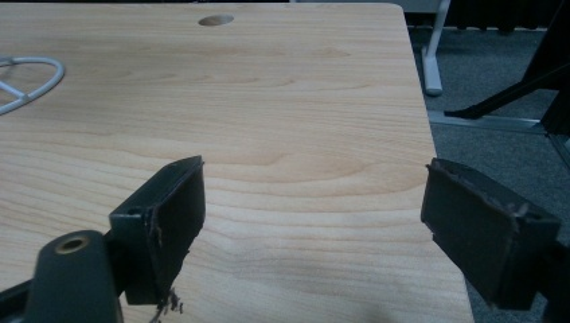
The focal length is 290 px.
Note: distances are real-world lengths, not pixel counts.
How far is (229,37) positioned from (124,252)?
336 mm

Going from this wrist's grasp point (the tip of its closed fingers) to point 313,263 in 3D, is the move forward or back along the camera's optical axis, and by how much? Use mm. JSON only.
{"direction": "forward", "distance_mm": 20}

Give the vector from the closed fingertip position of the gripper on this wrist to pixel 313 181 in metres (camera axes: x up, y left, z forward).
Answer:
(-0.005, -0.008, 0.058)

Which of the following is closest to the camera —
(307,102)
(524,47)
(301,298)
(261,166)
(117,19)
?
(301,298)

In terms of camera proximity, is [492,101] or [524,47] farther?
[524,47]

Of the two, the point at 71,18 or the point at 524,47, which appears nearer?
the point at 71,18

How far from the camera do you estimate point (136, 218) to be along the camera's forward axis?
0.205ft

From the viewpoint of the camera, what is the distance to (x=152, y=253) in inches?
2.58

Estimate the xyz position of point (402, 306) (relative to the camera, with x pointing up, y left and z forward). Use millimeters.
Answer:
(-58, -47, 117)

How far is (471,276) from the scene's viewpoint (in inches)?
2.92

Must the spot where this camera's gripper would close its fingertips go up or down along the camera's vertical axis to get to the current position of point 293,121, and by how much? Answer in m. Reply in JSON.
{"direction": "up", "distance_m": 0.035}

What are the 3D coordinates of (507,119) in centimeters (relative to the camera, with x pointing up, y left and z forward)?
(16.5, -87.7, 114.0)

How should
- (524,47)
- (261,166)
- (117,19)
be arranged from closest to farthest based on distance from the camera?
(261,166) < (117,19) < (524,47)

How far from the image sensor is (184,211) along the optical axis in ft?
0.27

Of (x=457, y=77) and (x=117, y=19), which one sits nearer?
(x=117, y=19)

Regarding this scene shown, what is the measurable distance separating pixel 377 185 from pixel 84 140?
207 millimetres

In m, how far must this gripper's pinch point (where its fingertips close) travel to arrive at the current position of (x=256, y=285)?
0.05

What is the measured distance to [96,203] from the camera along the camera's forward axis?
166 mm

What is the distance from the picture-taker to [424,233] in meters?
0.14

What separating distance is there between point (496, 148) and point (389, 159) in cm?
110.7

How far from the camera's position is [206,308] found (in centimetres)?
12.0

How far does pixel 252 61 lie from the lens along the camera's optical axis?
0.973ft

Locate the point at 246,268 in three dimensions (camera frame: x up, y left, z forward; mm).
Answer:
(-49, 17, 132)

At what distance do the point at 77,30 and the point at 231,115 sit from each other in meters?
0.34

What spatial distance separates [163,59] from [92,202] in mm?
199

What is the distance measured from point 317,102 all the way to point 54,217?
0.19 metres

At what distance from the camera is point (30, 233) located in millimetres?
153
